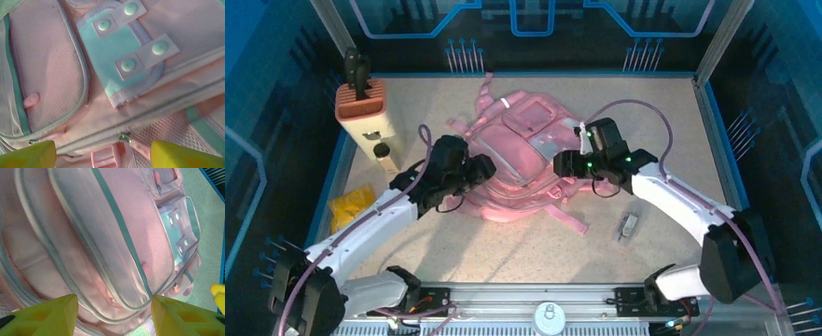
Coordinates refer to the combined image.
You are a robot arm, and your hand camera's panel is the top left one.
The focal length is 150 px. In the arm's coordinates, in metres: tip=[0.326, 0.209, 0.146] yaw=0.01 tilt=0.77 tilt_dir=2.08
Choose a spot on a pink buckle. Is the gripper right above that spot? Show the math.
Pink buckle: at (106, 167)
Where the gripper would land: (130, 138)
Offset right in the picture: about -0.032 m
Offset up in the picture: about -0.033 m
Picture right, in the arm's axes = (cos(yaw), sin(yaw)) = (cos(0.01), sin(0.01)) = (1.000, 0.010)
Picture up, in the arm's axes = (-sin(yaw), cos(yaw)) = (-0.010, 1.000)
Move = offset right * picture right + offset up * picture up = -0.032 * (1.000, 0.010) + (-0.033) * (-0.010, 1.000) = (-0.032, -0.033) m
Goal = tip + move = (0.326, 0.209) + (-0.032, -0.033) = (0.294, 0.176) m
Length of the move = sqrt((-0.032)^2 + (-0.033)^2) = 0.046 m
Lined up (within 0.02 m)? 0.046 >= 0.02, so no
